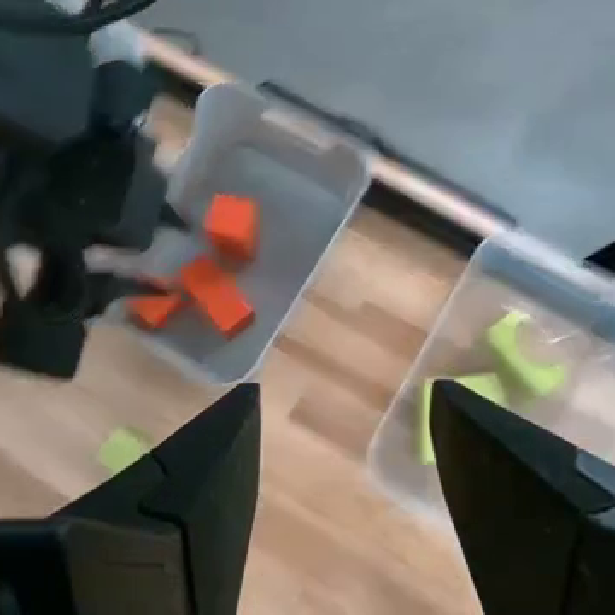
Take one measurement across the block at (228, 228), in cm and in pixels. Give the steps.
True size ≈ 3.8 cm
Edges: (205, 228), (257, 228)
Size in the image = 257 - 205 = 52 px
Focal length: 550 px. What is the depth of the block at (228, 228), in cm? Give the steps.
Depth = focal length * true size / size in the image = 550 * 3.8 / 52 = 40.2 cm
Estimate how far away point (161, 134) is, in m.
0.494
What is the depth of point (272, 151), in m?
0.467
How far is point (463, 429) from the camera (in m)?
0.088
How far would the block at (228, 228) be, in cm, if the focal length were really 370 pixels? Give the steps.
Depth = focal length * true size / size in the image = 370 * 3.8 / 52 = 27.0 cm
